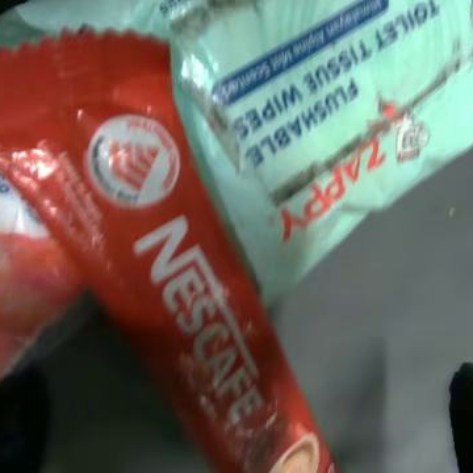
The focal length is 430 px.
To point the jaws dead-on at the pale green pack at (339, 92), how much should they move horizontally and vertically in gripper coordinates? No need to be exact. Go 2 centimeters to the right and 6 centimeters up.
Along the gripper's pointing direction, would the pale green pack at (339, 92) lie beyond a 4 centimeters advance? No
